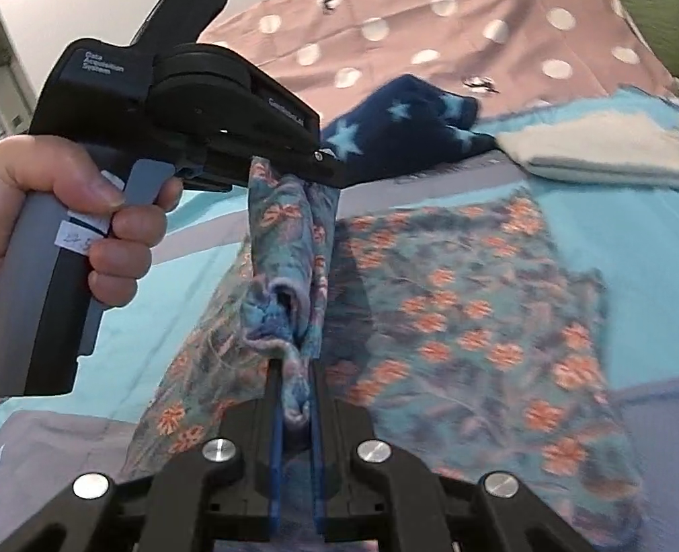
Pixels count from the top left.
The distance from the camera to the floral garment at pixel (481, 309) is 25 cm.
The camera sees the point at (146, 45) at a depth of 13 cm.
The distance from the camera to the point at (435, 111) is 46 cm.
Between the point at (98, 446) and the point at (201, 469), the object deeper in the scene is the point at (98, 446).
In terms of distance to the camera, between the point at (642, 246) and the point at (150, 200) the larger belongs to the point at (642, 246).
